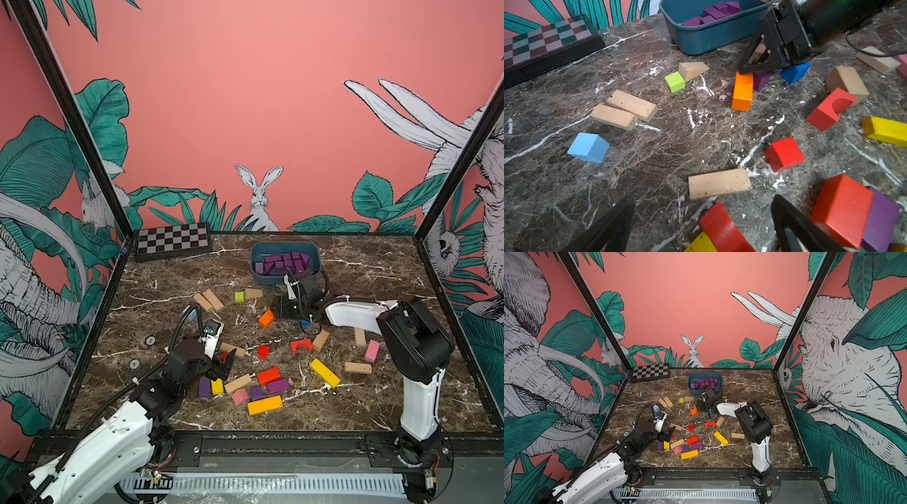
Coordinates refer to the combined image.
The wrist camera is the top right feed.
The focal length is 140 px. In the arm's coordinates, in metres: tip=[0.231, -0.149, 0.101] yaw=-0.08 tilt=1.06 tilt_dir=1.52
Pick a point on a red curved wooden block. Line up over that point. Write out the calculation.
Red curved wooden block: pixel (721, 227)
Spot straight below the gripper: (705, 211)
Gap right in the picture ≈ 0.017 m
Gap up in the picture ≈ -0.015 m
Picture right, in the arm's axes = (cos(yaw), sin(yaw)) = (cos(-0.08), sin(-0.08)) = (0.997, -0.080)
Picture up, in the arm's axes = (-sin(yaw), cos(yaw)) = (0.080, 0.997)
Move = gap right · picture right + gap up · picture up = 0.017 · (0.997, -0.080) + (-0.015) · (0.080, 0.997) = (0.016, -0.016) m
New position = tip + move = (0.231, -0.149) + (0.016, -0.016) = (0.247, -0.165) m
Distance to move = √(0.016² + (-0.016)²) = 0.023 m
Lined up to begin with (within 0.02 m)? 0.023 ≥ 0.02, so no
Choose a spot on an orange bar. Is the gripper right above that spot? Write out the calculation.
Orange bar: pixel (742, 93)
Spot straight below the gripper: (705, 211)
Gap right in the picture ≈ 0.062 m
Gap up in the picture ≈ 0.150 m
Picture right, in the arm's axes = (cos(yaw), sin(yaw)) = (cos(-0.08), sin(-0.08)) = (0.997, -0.080)
Picture up, in the arm's axes = (-sin(yaw), cos(yaw)) = (0.080, 0.997)
Move = gap right · picture right + gap up · picture up = 0.062 · (0.997, -0.080) + 0.150 · (0.080, 0.997) = (0.074, 0.145) m
New position = tip + move = (0.231, -0.149) + (0.074, 0.145) = (0.305, -0.004) m
Distance to move = √(0.074² + 0.145²) = 0.163 m
Lined up (within 0.02 m)? 0.163 ≥ 0.02, so no
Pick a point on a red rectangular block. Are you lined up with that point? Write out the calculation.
Red rectangular block: pixel (842, 209)
Spot straight below the gripper: (705, 211)
Gap right in the picture ≈ 0.138 m
Gap up in the picture ≈ -0.001 m
Picture right, in the arm's axes = (cos(yaw), sin(yaw)) = (cos(-0.08), sin(-0.08)) = (0.997, -0.080)
Picture up, in the arm's axes = (-sin(yaw), cos(yaw)) = (0.080, 0.997)
Move = gap right · picture right + gap up · picture up = 0.138 · (0.997, -0.080) + (-0.001) · (0.080, 0.997) = (0.138, -0.012) m
New position = tip + move = (0.231, -0.149) + (0.138, -0.012) = (0.369, -0.161) m
Distance to move = √(0.138² + (-0.012)²) = 0.139 m
Lined up (within 0.02 m)? 0.139 ≥ 0.02, so no
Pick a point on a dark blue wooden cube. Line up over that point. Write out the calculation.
Dark blue wooden cube: pixel (794, 71)
Spot straight below the gripper: (705, 211)
Gap right in the picture ≈ 0.161 m
Gap up in the picture ≈ 0.197 m
Picture right, in the arm's axes = (cos(yaw), sin(yaw)) = (cos(-0.08), sin(-0.08)) = (0.997, -0.080)
Picture up, in the arm's axes = (-sin(yaw), cos(yaw)) = (0.080, 0.997)
Move = gap right · picture right + gap up · picture up = 0.161 · (0.997, -0.080) + 0.197 · (0.080, 0.997) = (0.176, 0.184) m
New position = tip + move = (0.231, -0.149) + (0.176, 0.184) = (0.407, 0.035) m
Distance to move = √(0.176² + 0.184²) = 0.255 m
Lined up to begin with (within 0.02 m)? 0.255 ≥ 0.02, so no
